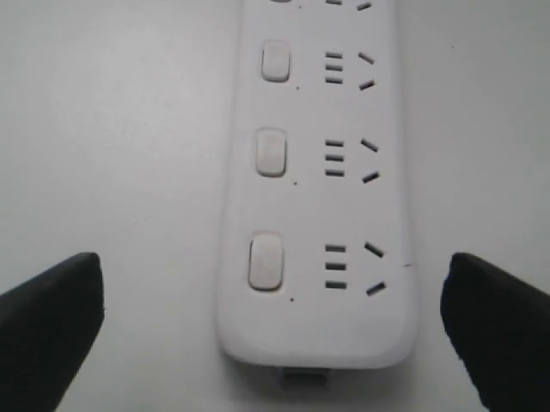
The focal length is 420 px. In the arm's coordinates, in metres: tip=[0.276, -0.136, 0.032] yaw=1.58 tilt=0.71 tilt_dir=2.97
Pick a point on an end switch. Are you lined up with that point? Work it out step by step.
End switch: at (265, 262)
Where the gripper would land if it went straight down: (267, 304)
Offset right in the image ≈ -0.001 m
Offset up in the image ≈ 0.014 m
Image right, in the arm's axes = (cos(yaw), sin(yaw)) = (cos(1.58), sin(1.58)) = (-0.009, 1.000)
Image up, in the arm's axes = (-sin(yaw), cos(yaw)) = (-1.000, -0.009)
Move = offset right × image right + offset up × image up = -0.001 × (-0.009, 1.000) + 0.014 × (-1.000, -0.009) = (-0.014, -0.001) m
Target = tip + move = (0.276, -0.136) + (-0.014, -0.001) = (0.262, -0.137) m
Distance to move = √((-0.014)² + (-0.001)²) = 0.014 m
Lined up (within 0.02 m)? 0.014 < 0.02, so yes
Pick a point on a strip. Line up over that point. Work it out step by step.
Strip: at (318, 215)
Where the gripper would land if it went straight down: (267, 304)
Offset right in the image ≈ 0.019 m
Offset up in the image ≈ 0.032 m
Image right, in the arm's axes = (cos(yaw), sin(yaw)) = (cos(1.58), sin(1.58)) = (-0.009, 1.000)
Image up, in the arm's axes = (-sin(yaw), cos(yaw)) = (-1.000, -0.009)
Move = offset right × image right + offset up × image up = 0.019 × (-0.009, 1.000) + 0.032 × (-1.000, -0.009) = (-0.032, 0.019) m
Target = tip + move = (0.276, -0.136) + (-0.032, 0.019) = (0.244, -0.117) m
Distance to move = √((-0.032)² + 0.019²) = 0.037 m
Lined up before moving (within 0.02 m)? 0.037 ≥ 0.02, so no
